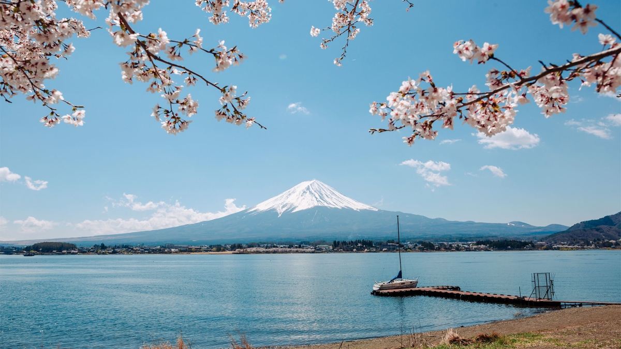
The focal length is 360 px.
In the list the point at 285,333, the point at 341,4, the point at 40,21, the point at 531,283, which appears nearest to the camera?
the point at 40,21

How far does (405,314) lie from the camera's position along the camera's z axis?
2453 centimetres

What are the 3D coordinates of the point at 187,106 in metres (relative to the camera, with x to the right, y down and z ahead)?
(-1.26, -0.70, 3.71)

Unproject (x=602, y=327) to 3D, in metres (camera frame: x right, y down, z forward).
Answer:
(10.55, 5.51, 13.06)

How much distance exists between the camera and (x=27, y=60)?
3410 millimetres

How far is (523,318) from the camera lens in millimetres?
20188

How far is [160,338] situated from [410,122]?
19045 mm

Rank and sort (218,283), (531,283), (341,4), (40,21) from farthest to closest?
(218,283), (531,283), (341,4), (40,21)

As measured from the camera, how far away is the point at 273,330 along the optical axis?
2028cm

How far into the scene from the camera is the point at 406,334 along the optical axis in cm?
1794

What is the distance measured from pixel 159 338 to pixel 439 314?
1701cm

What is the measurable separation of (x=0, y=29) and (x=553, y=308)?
29.7 meters

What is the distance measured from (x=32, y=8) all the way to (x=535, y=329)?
63.0 feet

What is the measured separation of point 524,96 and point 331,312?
2476 cm

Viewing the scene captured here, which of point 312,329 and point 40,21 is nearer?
point 40,21

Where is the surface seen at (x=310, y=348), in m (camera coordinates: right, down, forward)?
(-0.01, 7.67, 15.95)

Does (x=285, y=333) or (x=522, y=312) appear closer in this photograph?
(x=285, y=333)

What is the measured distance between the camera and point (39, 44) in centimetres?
366

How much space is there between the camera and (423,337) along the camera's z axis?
15594mm

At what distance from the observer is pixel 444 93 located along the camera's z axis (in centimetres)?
278

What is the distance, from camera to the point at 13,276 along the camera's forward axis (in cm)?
5759

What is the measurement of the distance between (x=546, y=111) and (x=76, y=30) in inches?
173

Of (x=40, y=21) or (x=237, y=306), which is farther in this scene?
(x=237, y=306)
